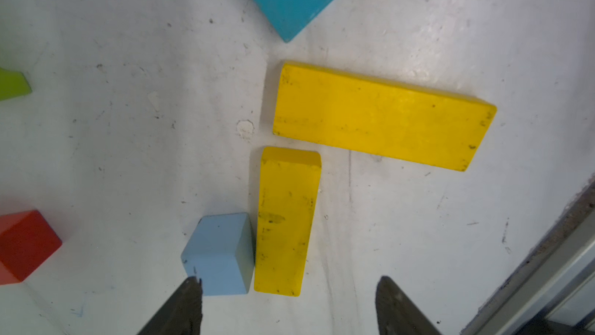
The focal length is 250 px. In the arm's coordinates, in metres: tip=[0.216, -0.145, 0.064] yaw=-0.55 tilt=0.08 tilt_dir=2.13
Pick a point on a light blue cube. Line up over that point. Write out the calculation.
Light blue cube: at (217, 254)
Where the gripper would land: (287, 217)
Offset right in the picture ≈ -0.033 m
Offset up in the picture ≈ -0.011 m
Picture right, in the arm's axes = (cos(yaw), sin(yaw)) = (cos(-0.55), sin(-0.55)) = (0.853, -0.523)
Picture up, in the arm's axes = (-sin(yaw), cos(yaw)) = (0.523, 0.853)
Move = offset right · picture right + offset up · picture up = -0.033 · (0.853, -0.523) + (-0.011) · (0.523, 0.853) = (-0.034, 0.008) m
Goal = tip + move = (0.216, -0.145) + (-0.034, 0.008) = (0.182, -0.137) m
Length of the move = √((-0.034)² + 0.008²) = 0.035 m
Already lined up (within 0.02 m)? 0.035 ≥ 0.02, so no
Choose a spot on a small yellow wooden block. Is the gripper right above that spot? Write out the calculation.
Small yellow wooden block: at (291, 169)
Where the gripper would land: (287, 217)
Offset right in the picture ≈ 0.002 m
Offset up in the picture ≈ 0.028 m
Picture right, in the arm's axes = (cos(yaw), sin(yaw)) = (cos(-0.55), sin(-0.55)) = (0.853, -0.523)
Picture up, in the arm's axes = (-sin(yaw), cos(yaw)) = (0.523, 0.853)
Move = offset right · picture right + offset up · picture up = 0.002 · (0.853, -0.523) + 0.028 · (0.523, 0.853) = (0.016, 0.023) m
Goal = tip + move = (0.216, -0.145) + (0.016, 0.023) = (0.232, -0.122) m
Length of the move = √(0.016² + 0.023²) = 0.028 m
Lined up (within 0.02 m)? 0.028 ≥ 0.02, so no
